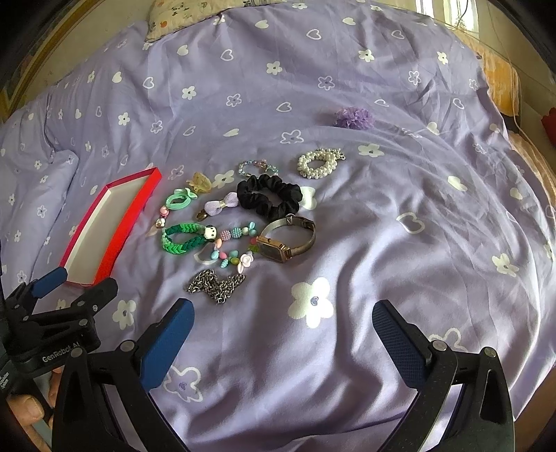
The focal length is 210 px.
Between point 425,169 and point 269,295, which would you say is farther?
point 425,169

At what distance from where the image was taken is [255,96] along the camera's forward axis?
0.464 m

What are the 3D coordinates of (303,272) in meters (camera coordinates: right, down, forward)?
(0.019, 0.030, 0.191)

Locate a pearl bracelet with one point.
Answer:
[321,163]

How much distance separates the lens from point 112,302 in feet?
0.700

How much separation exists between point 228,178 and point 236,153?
0.070 m

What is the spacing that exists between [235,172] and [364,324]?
28.9 centimetres

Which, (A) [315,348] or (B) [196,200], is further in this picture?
(B) [196,200]

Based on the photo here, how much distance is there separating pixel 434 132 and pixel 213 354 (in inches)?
23.48

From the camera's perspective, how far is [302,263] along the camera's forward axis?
20.2 centimetres

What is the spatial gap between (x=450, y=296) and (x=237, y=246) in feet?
0.760

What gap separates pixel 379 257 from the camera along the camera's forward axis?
0.625 feet

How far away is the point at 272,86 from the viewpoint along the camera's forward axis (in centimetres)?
45.5

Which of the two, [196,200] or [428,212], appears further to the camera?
[196,200]

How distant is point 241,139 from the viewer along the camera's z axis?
15.39 inches

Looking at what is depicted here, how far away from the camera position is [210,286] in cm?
20.5

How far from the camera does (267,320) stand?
0.557 feet

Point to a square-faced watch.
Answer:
(288, 239)

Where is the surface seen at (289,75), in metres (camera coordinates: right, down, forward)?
(0.018, -0.421, 0.437)
